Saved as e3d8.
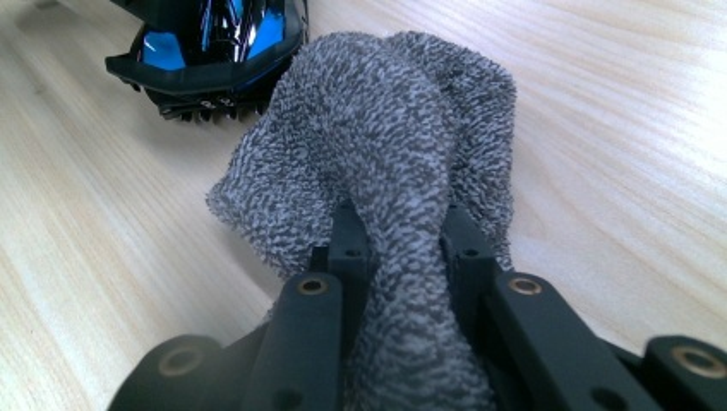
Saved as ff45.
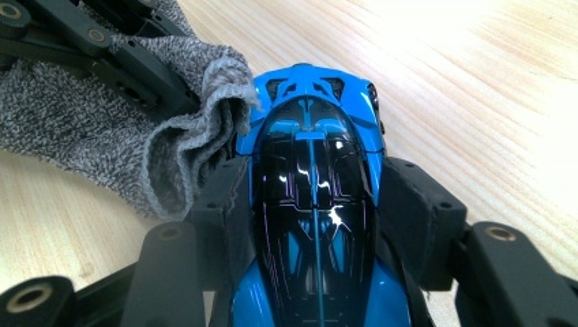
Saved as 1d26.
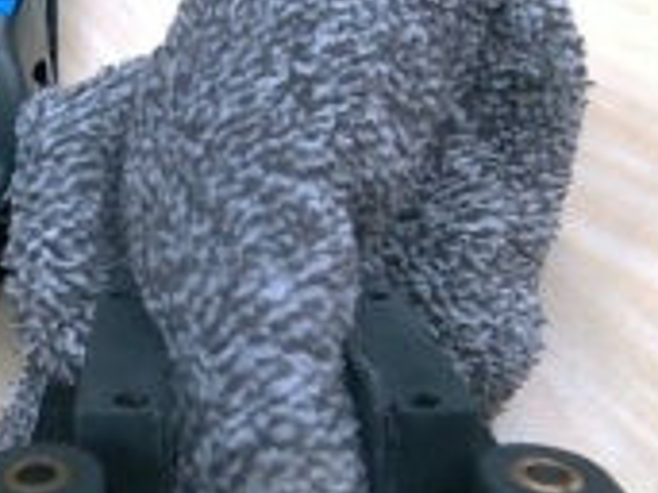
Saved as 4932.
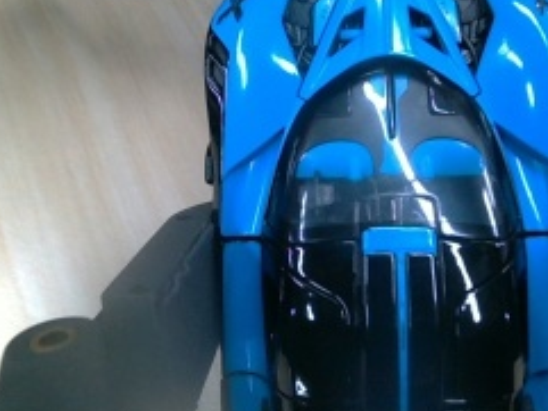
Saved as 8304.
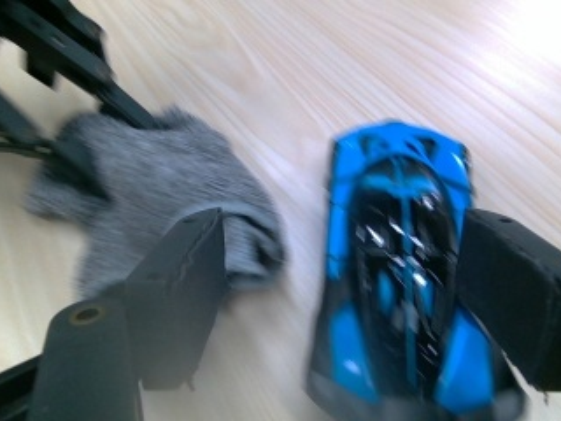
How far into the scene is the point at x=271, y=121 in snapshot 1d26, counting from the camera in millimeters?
78
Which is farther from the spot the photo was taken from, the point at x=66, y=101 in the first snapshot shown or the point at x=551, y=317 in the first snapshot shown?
point at x=66, y=101 in the first snapshot shown
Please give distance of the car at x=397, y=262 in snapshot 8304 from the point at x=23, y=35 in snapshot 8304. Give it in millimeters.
200
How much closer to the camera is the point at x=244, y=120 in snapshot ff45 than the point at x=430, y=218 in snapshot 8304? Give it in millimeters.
31
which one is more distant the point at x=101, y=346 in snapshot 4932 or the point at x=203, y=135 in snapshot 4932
point at x=203, y=135 in snapshot 4932
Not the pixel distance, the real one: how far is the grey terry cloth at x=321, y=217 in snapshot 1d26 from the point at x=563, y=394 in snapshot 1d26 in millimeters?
79
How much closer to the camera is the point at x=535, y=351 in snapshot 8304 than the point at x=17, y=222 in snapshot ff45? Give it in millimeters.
68
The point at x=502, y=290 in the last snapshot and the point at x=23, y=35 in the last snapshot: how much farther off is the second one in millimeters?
111
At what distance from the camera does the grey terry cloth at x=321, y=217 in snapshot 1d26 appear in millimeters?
76
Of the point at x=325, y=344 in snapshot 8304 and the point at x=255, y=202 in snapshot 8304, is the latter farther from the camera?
yes
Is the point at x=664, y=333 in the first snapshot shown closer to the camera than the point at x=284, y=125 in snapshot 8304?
yes
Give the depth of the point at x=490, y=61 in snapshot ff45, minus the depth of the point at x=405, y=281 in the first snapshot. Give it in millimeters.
108
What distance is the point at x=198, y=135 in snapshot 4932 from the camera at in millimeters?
167
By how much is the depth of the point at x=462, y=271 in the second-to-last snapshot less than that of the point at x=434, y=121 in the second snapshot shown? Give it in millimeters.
87
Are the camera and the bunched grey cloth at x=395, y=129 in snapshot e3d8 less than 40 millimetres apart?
no
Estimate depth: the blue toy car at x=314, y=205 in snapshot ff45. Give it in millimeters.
98
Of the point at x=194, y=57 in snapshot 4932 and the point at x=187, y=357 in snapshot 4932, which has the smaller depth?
point at x=187, y=357 in snapshot 4932
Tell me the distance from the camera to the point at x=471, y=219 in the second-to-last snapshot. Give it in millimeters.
70
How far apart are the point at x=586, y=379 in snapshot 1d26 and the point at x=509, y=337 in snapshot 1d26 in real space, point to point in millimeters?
46
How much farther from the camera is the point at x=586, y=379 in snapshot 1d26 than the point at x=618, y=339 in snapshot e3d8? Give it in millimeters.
35
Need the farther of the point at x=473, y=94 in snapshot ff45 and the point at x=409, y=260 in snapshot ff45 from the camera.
point at x=473, y=94 in snapshot ff45
